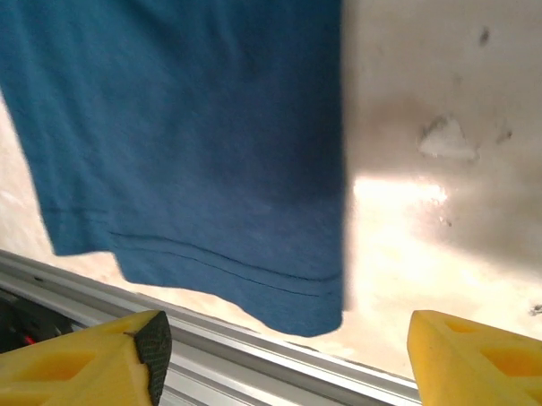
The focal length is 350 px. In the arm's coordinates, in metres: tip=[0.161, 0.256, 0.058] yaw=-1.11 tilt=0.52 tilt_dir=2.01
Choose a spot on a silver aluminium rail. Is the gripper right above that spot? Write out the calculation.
Silver aluminium rail: pixel (268, 357)
Where the gripper would land: (349, 245)
Gap right in the picture: about -0.037 m
Gap up in the picture: about -0.080 m
Picture right, in the arm's axes = (cos(yaw), sin(yaw)) = (cos(-1.11), sin(-1.11)) = (0.445, -0.896)
Picture up, in the arm's axes = (-sin(yaw), cos(yaw)) = (0.896, 0.445)
Move = gap right * picture right + gap up * picture up = -0.037 * (0.445, -0.896) + (-0.080) * (0.896, 0.445) = (-0.088, -0.002) m
Goal = tip + move = (0.161, 0.256) + (-0.088, -0.002) = (0.073, 0.254) m
Distance to move = sqrt((-0.088)^2 + (-0.002)^2) = 0.088 m
Lined up (within 0.02 m)? 0.088 >= 0.02, so no
